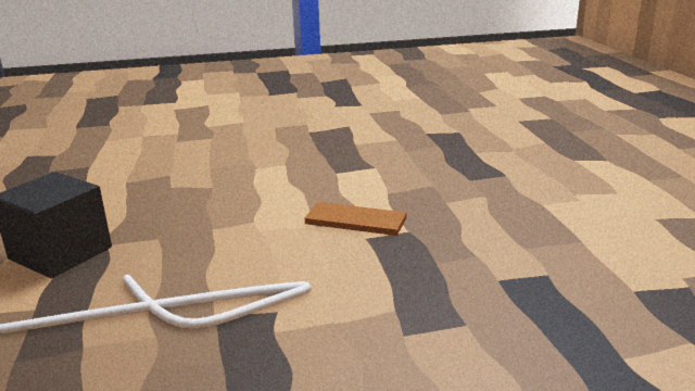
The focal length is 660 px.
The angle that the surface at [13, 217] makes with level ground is 90 deg.
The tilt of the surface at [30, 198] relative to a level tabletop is 0 deg.
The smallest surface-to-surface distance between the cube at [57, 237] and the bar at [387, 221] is 16.2 centimeters.
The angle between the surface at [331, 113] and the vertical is 90 deg.
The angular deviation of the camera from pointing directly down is 65 deg.
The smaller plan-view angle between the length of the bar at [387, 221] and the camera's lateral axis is 18 deg.
